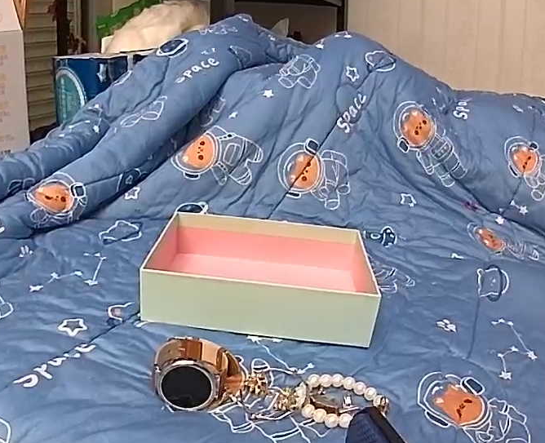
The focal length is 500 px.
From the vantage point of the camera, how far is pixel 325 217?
0.669 metres

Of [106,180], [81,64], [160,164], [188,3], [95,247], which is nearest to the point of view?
[95,247]

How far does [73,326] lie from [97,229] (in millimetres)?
209

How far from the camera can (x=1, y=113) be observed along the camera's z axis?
0.716 m

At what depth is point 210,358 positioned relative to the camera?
34.4 cm

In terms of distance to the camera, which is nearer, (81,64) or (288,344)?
(288,344)

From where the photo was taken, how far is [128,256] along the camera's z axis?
517 mm

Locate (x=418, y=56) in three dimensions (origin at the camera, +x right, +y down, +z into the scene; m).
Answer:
(0.491, -0.528, 1.521)

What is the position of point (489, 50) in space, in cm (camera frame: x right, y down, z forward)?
(70.3, -53.0, 140.5)

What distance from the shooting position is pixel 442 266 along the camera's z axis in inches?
23.19

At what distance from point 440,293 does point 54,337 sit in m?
0.394

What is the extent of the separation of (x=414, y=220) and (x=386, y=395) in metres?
0.372

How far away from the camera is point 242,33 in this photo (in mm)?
837

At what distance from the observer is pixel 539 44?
132.0cm

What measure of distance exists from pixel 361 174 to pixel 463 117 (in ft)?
0.729

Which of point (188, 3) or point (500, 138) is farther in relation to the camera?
point (188, 3)

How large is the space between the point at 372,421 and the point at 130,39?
40.27 inches

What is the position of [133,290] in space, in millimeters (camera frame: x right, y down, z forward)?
(-130, 64, 453)

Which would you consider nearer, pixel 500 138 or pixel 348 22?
pixel 500 138

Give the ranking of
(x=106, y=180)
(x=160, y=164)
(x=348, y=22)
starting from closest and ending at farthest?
(x=106, y=180) → (x=160, y=164) → (x=348, y=22)

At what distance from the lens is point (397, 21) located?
4.977ft

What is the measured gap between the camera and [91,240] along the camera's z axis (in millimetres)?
535

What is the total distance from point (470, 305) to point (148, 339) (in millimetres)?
340
